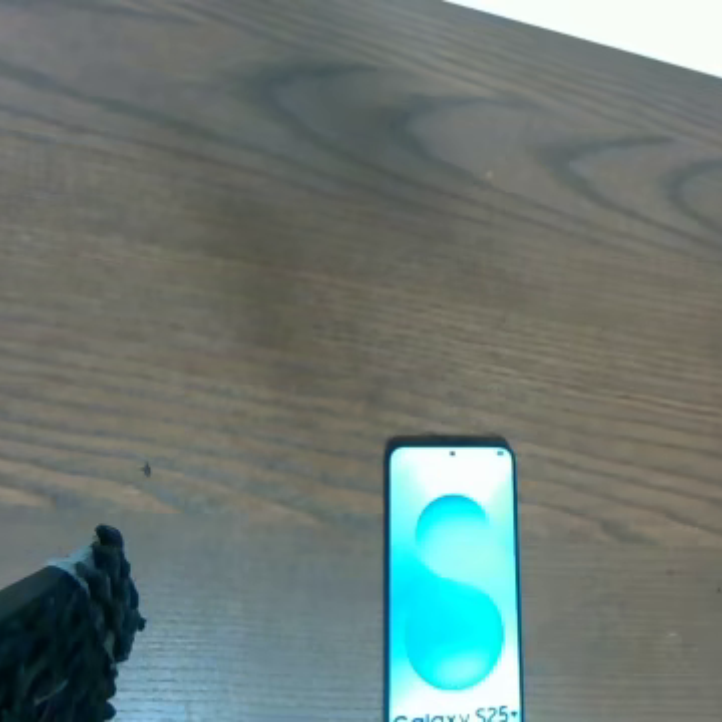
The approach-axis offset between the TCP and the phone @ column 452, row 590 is 7.5 inches.
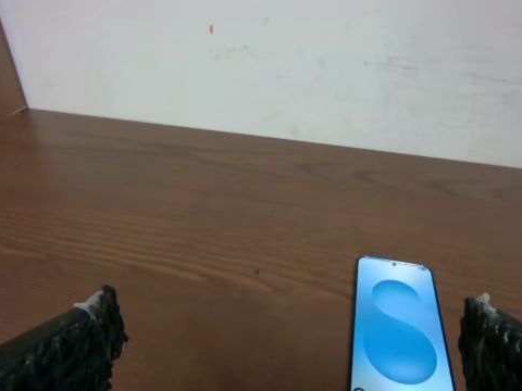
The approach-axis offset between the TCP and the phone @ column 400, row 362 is 4.3 inches.
